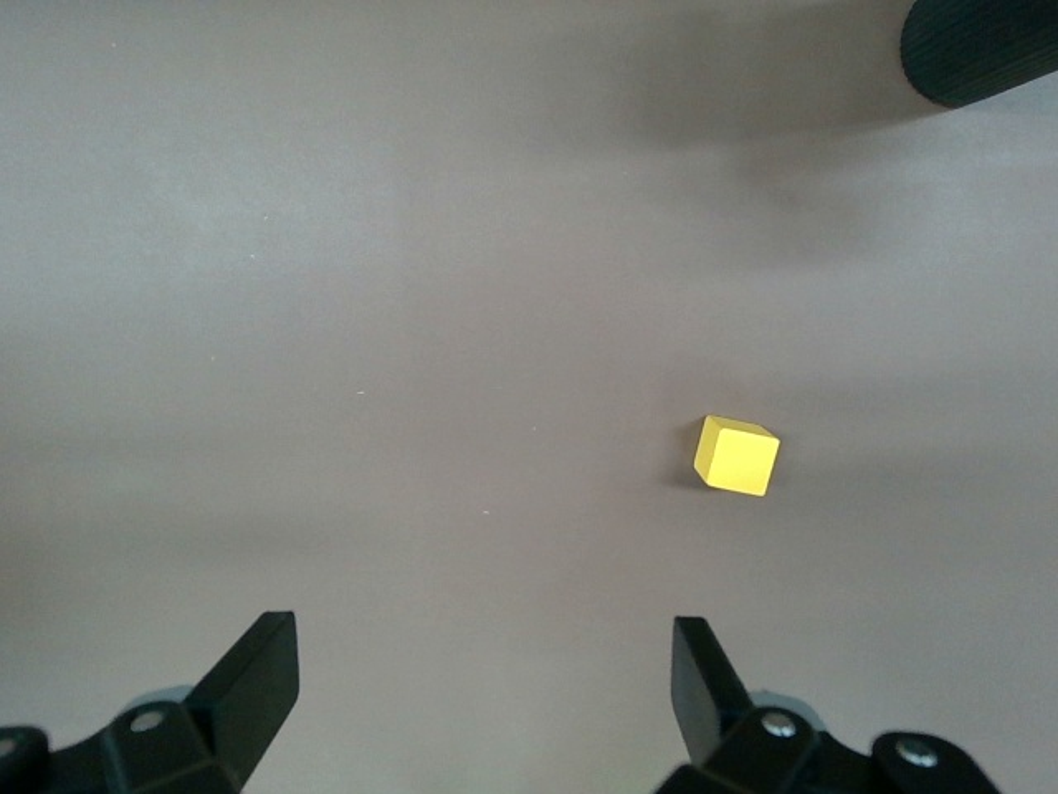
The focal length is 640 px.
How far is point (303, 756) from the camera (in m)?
0.640
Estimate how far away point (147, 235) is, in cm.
53.4
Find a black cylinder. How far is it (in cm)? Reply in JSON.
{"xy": [967, 50], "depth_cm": 41.9}
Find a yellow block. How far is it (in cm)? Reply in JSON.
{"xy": [736, 454], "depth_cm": 51.1}
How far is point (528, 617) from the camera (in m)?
0.602
